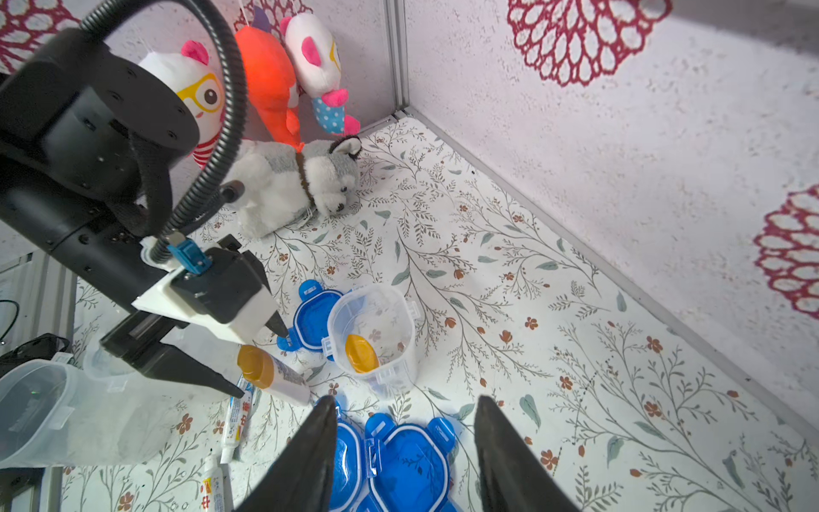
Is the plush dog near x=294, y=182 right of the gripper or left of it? Left.
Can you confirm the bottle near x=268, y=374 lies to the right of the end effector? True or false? False.
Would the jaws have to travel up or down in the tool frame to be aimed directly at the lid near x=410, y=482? Down.
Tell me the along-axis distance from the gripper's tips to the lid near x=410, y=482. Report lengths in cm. ~10.7 cm.
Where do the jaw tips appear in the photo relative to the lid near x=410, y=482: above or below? Above.
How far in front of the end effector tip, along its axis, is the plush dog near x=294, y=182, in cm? ~40.2 cm.
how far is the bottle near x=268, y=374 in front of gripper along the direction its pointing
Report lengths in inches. ~5.2 in.
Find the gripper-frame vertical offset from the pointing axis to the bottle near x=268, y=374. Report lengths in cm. Down by 13.2 cm.
